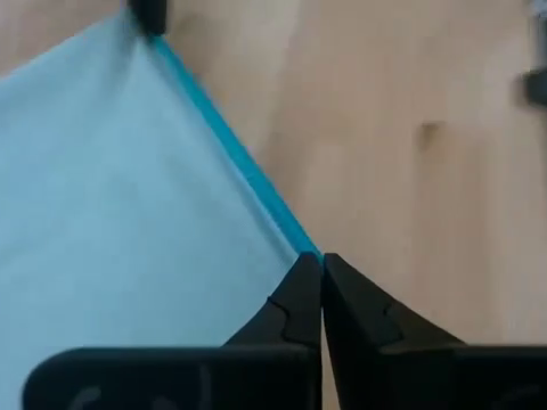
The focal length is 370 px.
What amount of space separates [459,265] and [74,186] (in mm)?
206

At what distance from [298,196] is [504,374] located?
6.59 inches

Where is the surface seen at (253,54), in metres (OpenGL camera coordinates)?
(-0.013, 0.097, -0.238)

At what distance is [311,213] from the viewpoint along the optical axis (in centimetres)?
19.7

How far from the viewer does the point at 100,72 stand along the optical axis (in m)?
0.222

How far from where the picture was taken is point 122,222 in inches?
7.35

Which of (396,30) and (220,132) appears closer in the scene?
(220,132)

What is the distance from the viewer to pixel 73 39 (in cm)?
23.0

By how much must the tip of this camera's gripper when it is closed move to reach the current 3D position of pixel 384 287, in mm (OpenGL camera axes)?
(42, -22, -75)

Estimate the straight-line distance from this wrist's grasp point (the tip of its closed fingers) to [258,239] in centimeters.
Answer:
7.8

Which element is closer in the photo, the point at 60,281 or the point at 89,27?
the point at 60,281

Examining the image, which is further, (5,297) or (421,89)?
(421,89)

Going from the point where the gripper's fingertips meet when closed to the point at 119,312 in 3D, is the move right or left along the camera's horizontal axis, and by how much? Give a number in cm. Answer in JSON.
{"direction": "left", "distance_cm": 8.4}

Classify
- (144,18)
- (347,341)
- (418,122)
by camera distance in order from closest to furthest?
(347,341) → (144,18) → (418,122)

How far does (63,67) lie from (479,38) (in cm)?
28.2

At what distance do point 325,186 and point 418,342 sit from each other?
15.1 centimetres

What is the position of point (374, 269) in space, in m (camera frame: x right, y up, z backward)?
(0.052, -0.033, -0.188)

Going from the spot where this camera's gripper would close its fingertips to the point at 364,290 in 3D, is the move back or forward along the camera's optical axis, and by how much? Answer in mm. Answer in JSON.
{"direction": "back", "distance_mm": 30}

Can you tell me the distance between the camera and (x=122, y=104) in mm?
215

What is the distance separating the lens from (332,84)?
0.768 ft

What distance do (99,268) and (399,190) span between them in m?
0.162

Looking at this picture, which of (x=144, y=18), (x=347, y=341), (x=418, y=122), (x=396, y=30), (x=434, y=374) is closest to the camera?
(x=434, y=374)

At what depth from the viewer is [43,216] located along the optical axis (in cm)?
18.4

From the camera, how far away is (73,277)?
0.174 meters

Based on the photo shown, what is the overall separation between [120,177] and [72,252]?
0.145 ft

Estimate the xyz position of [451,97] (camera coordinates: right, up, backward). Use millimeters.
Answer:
(118, 71, -239)

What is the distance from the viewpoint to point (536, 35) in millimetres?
271
